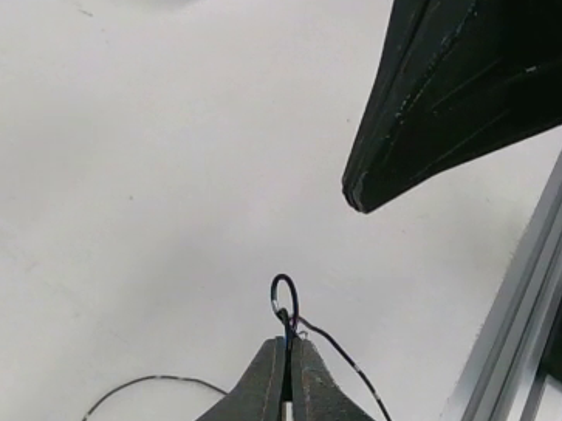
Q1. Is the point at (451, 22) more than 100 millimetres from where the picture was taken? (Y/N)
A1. Y.

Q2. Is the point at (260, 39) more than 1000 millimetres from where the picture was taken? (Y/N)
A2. N.

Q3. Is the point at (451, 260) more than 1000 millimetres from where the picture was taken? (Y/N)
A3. N.

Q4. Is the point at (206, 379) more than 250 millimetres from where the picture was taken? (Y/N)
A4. Y.

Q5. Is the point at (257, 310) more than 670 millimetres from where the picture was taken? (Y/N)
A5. N.

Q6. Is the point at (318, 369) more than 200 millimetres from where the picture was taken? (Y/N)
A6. N.

